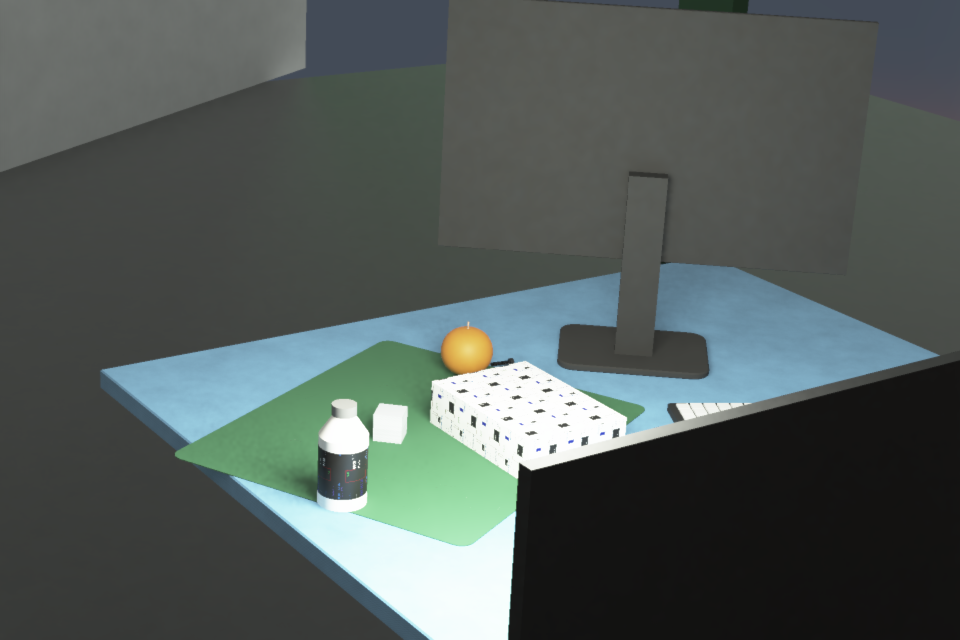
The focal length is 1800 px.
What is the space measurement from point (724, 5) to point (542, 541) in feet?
8.200

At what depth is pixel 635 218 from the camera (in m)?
2.555

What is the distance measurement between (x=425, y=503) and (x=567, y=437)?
204 mm

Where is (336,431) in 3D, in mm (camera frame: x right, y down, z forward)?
(-168, 130, 2098)

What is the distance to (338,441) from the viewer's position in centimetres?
209.5

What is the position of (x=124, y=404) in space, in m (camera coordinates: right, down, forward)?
(-0.484, 0.115, 2.446)

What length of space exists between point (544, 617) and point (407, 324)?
106.1 cm

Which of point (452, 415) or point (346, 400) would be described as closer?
point (346, 400)

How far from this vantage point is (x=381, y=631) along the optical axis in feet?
10.664

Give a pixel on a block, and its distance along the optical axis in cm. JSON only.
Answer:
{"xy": [390, 423], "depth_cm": 230.7}

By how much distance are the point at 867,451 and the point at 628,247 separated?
0.721m

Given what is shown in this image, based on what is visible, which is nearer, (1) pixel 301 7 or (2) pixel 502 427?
(2) pixel 502 427

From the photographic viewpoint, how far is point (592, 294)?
2898 millimetres

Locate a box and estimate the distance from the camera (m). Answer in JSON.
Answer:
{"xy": [519, 414], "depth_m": 2.272}

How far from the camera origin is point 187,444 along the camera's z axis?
229.5 cm

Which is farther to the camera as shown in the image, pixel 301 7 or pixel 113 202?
pixel 301 7

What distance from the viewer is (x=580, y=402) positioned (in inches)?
91.28

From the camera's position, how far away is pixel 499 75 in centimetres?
252.6

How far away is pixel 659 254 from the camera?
8.434ft
